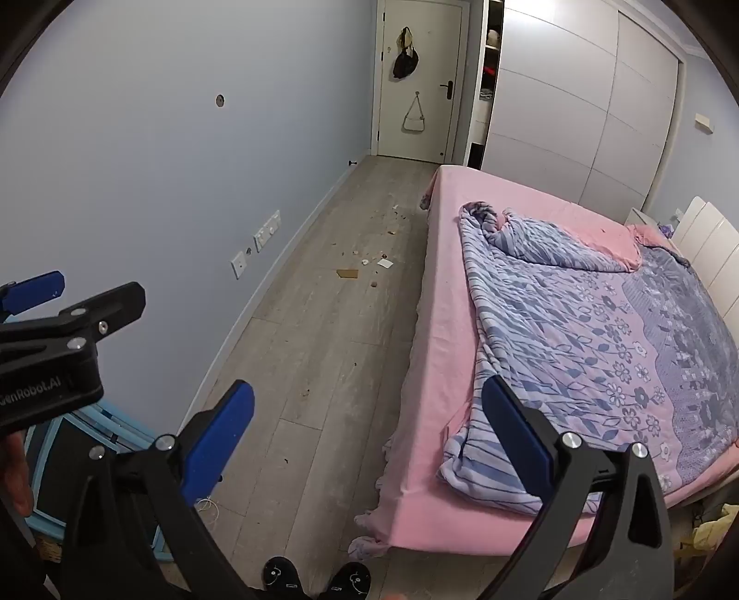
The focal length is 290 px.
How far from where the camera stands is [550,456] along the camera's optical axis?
66mm

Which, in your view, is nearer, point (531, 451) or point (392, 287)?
point (531, 451)

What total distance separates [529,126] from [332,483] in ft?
8.30

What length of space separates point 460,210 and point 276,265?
39.32 inches

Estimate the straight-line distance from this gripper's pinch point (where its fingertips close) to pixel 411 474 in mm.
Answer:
437

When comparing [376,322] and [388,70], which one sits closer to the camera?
[376,322]

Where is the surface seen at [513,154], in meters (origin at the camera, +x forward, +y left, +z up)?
(1.796, -1.173, 1.210)

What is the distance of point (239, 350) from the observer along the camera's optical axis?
3.839ft

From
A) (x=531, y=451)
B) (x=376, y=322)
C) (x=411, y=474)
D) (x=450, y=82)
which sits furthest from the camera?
(x=450, y=82)

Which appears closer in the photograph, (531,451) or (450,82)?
(531,451)

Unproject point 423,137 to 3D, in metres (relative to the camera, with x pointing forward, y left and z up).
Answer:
(2.724, -0.635, 1.894)

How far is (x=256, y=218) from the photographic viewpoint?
3.889 feet

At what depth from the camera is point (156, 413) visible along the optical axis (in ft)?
2.35

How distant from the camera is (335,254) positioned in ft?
5.42

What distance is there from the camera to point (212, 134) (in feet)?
2.43

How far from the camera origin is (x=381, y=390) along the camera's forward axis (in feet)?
3.54

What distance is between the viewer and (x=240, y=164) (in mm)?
959

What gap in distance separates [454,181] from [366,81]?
1.87 m

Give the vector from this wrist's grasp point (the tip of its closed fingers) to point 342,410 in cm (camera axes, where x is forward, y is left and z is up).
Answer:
(88.9, 9.3, -35.7)

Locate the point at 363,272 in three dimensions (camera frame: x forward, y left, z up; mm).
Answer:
(1551, 19, 187)

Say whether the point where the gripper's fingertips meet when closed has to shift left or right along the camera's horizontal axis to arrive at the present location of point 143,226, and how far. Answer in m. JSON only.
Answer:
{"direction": "left", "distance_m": 0.629}

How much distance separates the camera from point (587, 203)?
183.4 cm

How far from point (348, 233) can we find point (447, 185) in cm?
74.5

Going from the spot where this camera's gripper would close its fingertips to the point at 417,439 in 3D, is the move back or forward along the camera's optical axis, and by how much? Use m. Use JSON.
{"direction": "forward", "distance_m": 0.377}

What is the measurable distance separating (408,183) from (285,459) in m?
2.40

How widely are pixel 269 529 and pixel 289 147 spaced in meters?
1.71

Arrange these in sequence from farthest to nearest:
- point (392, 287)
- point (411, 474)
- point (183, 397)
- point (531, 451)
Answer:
point (392, 287)
point (183, 397)
point (411, 474)
point (531, 451)
